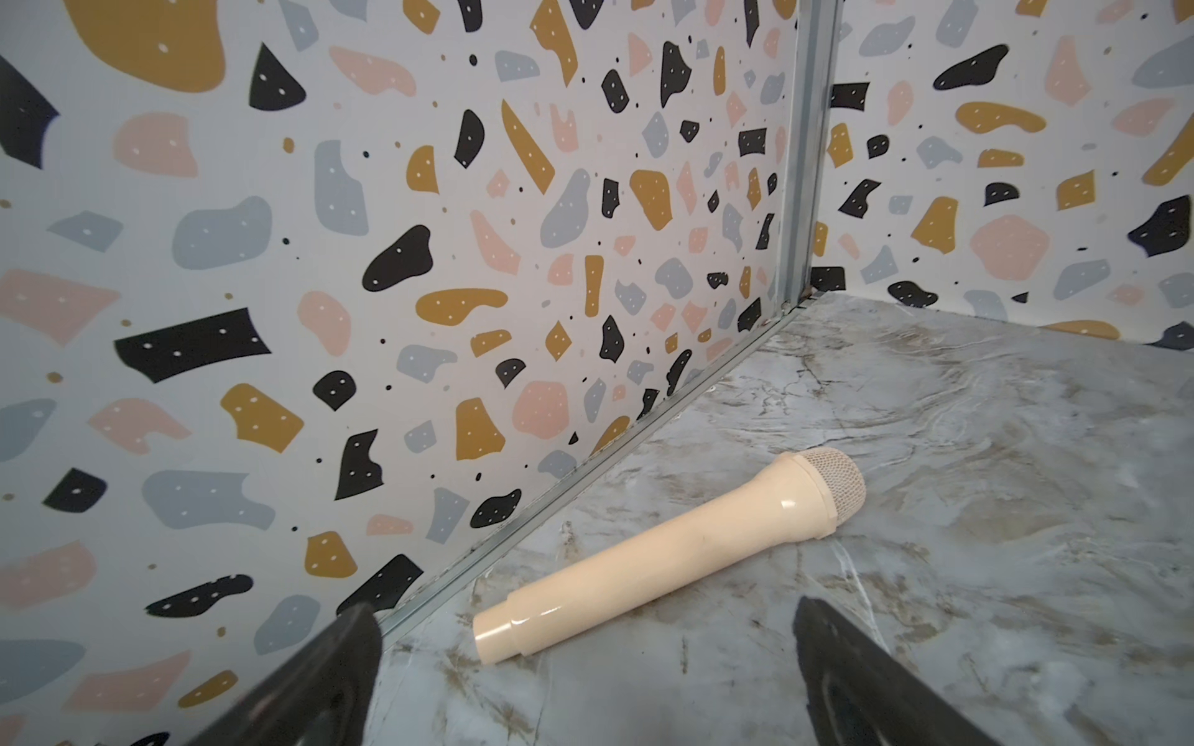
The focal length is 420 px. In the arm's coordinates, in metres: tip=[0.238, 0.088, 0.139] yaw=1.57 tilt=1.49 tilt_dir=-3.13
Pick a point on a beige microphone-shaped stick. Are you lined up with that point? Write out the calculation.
Beige microphone-shaped stick: pixel (671, 556)
Going straight down, the gripper lands: below the picture
Offset right in the picture ≈ 0.032 m
Offset up in the picture ≈ 0.095 m
Picture right, in the arm's axes = (cos(yaw), sin(yaw)) = (cos(1.57), sin(1.57)) = (0.001, 1.000)
Picture up, in the arm's axes = (-sin(yaw), cos(yaw)) = (-1.000, 0.001)
Move = offset right * picture right + offset up * picture up = 0.032 * (0.001, 1.000) + 0.095 * (-1.000, 0.001) = (-0.095, 0.032) m
Goal = tip + move = (0.238, 0.088) + (-0.095, 0.032) = (0.143, 0.120) m
Length of the move = sqrt((-0.095)^2 + 0.032^2) = 0.100 m
Lined up (within 0.02 m)? 0.100 >= 0.02, so no
